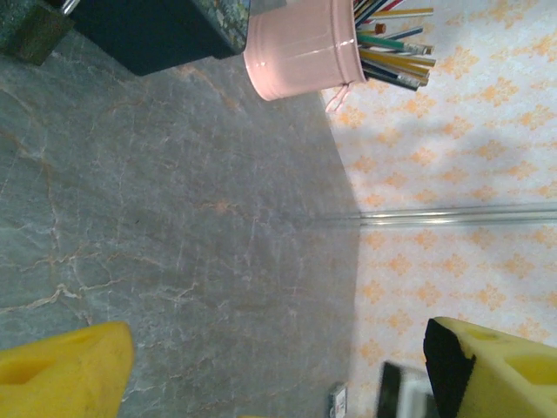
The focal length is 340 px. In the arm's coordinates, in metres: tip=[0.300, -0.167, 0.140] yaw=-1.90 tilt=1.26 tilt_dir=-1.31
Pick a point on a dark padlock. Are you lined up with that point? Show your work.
Dark padlock: at (33, 30)
Going straight down, the gripper lands: left of the picture
Error right in the picture: about -0.006 m (as if seen from straight overhead; perspective puts the point's pixel right of the landing spot)
Error up in the picture: about 0.116 m
Picture right, in the arm's axes = (cos(yaw), sin(yaw)) = (cos(-1.90), sin(-1.90)) = (-0.323, -0.946)
Picture up, in the arm's axes = (-sin(yaw), cos(yaw)) = (0.946, -0.323)
Move = error right * picture right + error up * picture up = -0.006 * (-0.323, -0.946) + 0.116 * (0.946, -0.323) = (0.112, -0.032) m
Goal = tip + move = (0.300, -0.167) + (0.112, -0.032) = (0.412, -0.199) m
Length of the move = sqrt(0.112^2 + (-0.032)^2) = 0.116 m
Lined up (within 0.02 m)? 0.116 >= 0.02, so no
